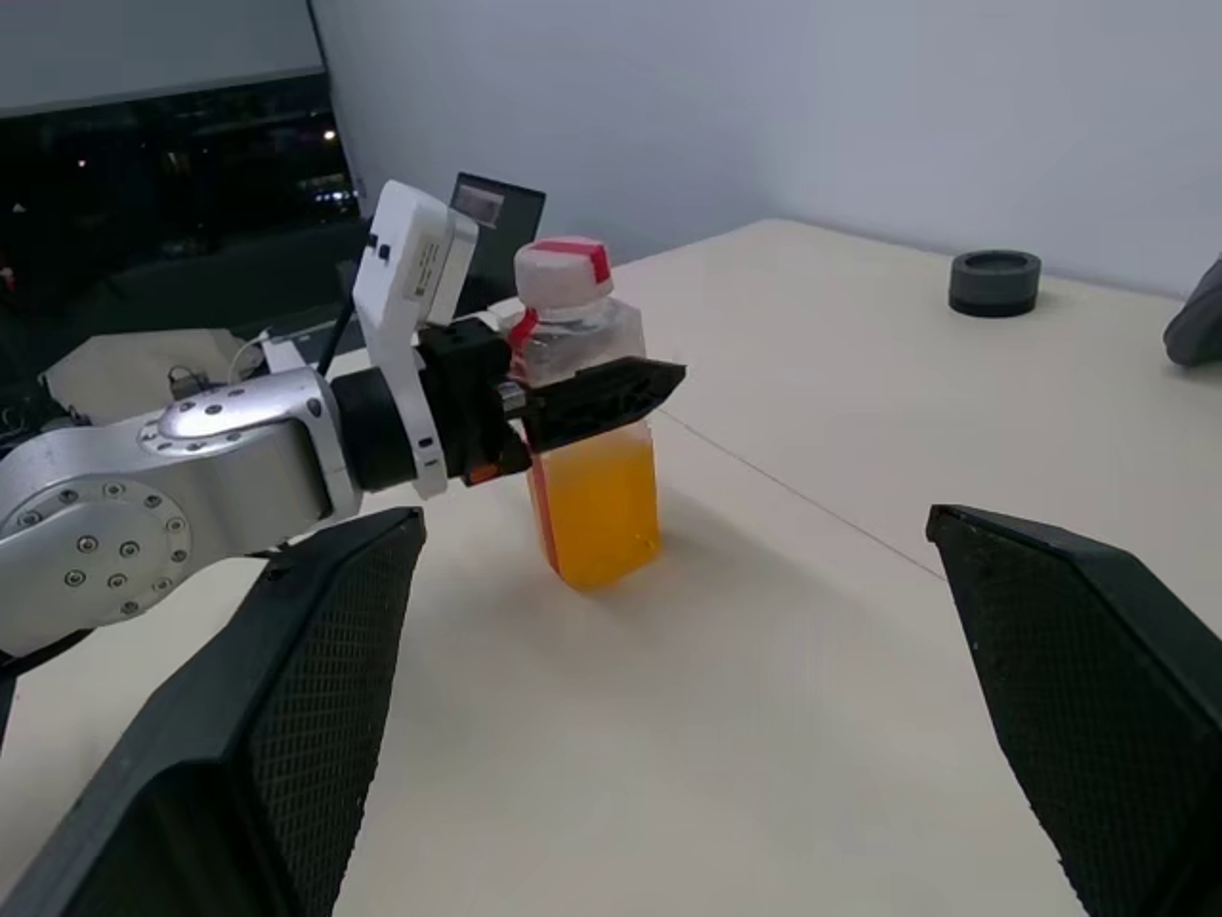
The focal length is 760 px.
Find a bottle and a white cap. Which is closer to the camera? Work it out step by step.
Bottle: at (596, 486), depth ≈ 34.5 cm
White cap: at (562, 272), depth ≈ 29.2 cm
Comparison: 29.2 < 34.5
Answer: white cap
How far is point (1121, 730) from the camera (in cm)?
6.6
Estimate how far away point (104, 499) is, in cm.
23.2
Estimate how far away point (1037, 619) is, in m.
0.078
